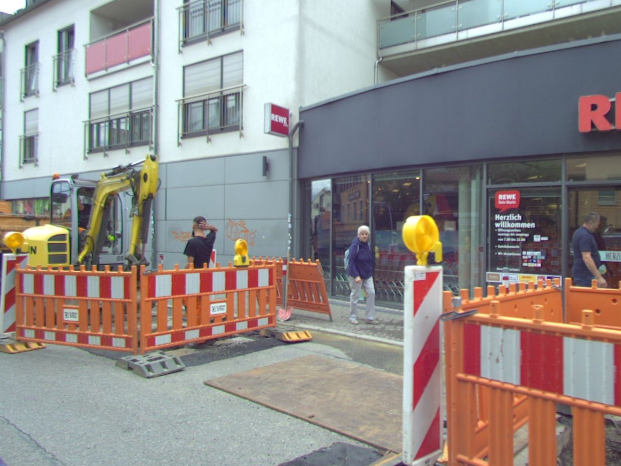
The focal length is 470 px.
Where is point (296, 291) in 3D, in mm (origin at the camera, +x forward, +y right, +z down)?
(8736, -236, 1041)

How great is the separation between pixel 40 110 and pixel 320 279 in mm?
17649

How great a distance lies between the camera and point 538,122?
738 cm

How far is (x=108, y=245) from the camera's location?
393 inches

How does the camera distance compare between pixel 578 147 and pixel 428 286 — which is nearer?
pixel 578 147

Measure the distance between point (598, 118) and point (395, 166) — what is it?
377cm

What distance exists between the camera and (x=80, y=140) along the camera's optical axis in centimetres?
1858

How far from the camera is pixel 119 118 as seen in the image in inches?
674

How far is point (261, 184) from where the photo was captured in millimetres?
12667

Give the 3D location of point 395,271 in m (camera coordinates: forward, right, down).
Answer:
(11.79, 2.15, 0.95)

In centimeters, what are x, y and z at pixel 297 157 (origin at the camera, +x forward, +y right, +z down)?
(1194, -31, -184)

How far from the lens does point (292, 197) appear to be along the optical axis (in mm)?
11958

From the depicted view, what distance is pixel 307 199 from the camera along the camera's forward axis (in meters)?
12.2

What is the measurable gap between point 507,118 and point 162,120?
36.9 feet

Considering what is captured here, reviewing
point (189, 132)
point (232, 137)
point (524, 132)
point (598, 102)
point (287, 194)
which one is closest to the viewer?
point (598, 102)

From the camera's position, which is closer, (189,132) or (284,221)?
(284,221)

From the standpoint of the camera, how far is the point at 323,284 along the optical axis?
26.3 feet

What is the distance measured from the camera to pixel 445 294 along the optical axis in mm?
10117

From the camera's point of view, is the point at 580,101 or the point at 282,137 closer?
the point at 580,101

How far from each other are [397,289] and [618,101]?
647 centimetres

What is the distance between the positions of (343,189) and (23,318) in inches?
419

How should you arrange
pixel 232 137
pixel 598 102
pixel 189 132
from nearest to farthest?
pixel 598 102
pixel 232 137
pixel 189 132

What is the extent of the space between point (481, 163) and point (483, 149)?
0.43m
